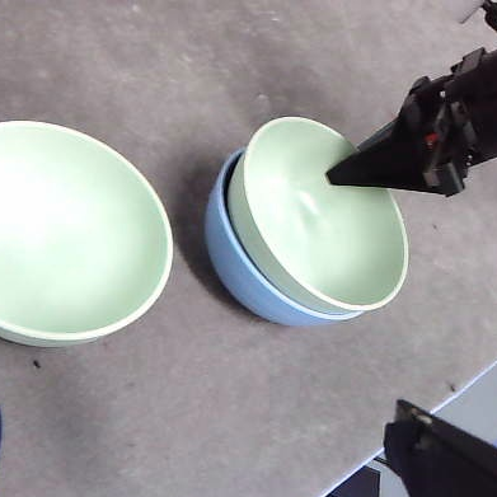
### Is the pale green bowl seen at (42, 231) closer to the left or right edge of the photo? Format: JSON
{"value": "left"}

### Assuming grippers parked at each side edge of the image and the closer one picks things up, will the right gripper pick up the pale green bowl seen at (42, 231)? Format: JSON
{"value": "no"}

